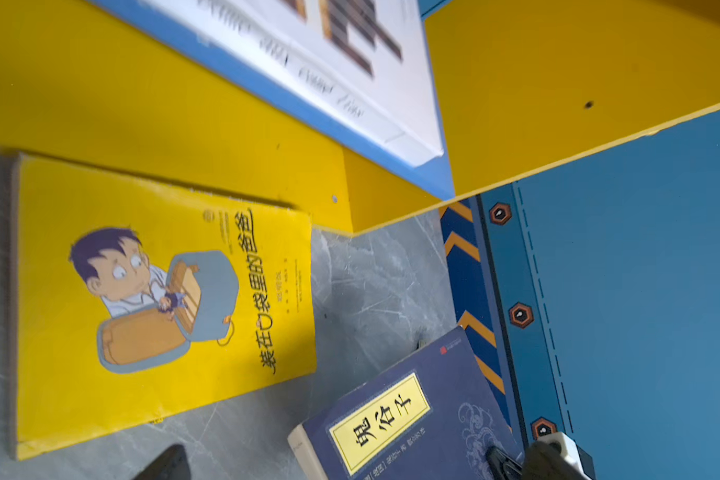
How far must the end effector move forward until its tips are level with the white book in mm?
136 mm
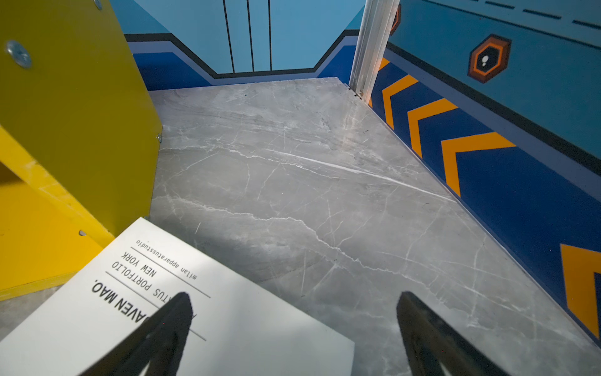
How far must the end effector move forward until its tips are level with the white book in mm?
14 mm
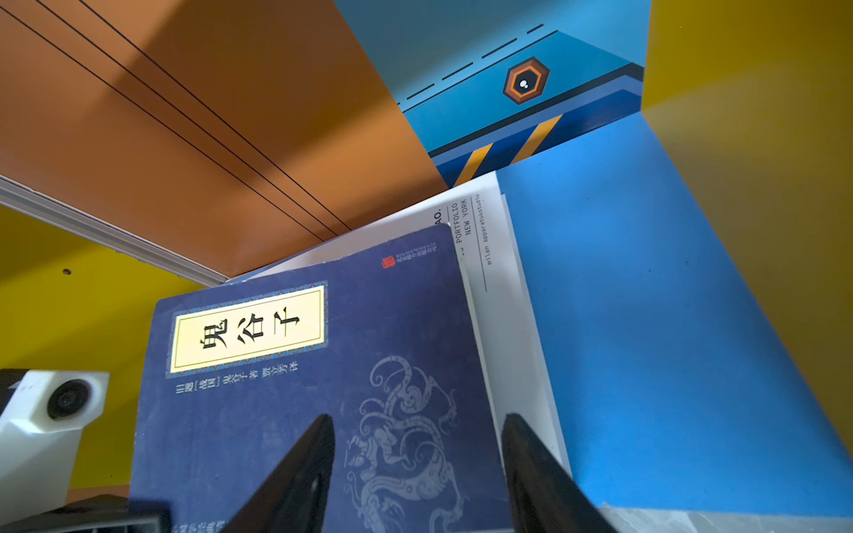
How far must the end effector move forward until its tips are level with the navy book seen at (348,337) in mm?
60 mm
